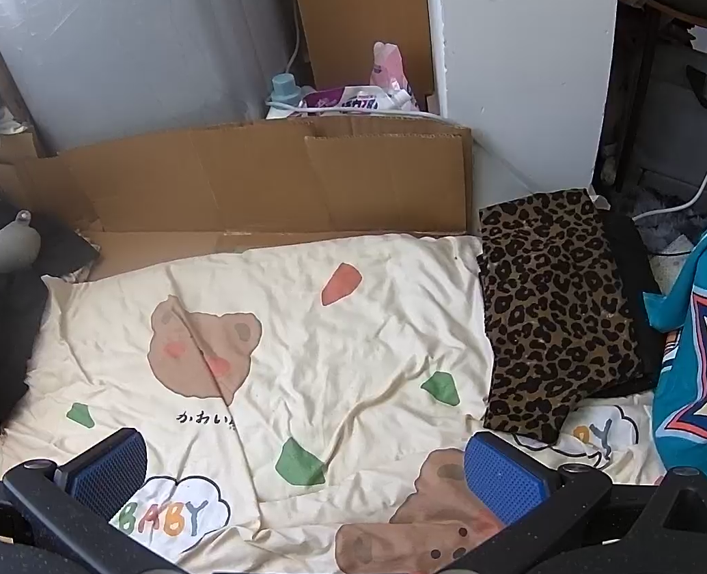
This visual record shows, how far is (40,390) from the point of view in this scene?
2.289 ft

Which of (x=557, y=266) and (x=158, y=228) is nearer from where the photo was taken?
(x=557, y=266)

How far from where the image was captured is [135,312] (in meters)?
0.789

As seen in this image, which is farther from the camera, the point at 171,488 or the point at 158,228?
the point at 158,228

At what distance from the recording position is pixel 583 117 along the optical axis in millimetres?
651

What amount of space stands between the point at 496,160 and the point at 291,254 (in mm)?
361

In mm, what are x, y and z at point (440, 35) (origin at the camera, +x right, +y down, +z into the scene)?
(119, -335, 615)

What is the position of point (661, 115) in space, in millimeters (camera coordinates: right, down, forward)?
(550, -311, 749)

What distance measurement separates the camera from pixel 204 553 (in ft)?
1.721

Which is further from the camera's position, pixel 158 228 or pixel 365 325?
pixel 158 228

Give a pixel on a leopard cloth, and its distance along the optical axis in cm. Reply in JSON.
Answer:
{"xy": [552, 317], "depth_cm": 61.2}

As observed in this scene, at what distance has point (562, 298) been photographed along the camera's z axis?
2.057ft

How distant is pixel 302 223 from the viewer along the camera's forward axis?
34.22 inches

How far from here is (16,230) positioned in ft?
2.696

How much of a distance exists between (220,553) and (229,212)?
0.577 m

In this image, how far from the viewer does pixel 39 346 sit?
29.24 inches

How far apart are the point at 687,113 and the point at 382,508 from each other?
814mm

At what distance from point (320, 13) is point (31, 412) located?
864 millimetres
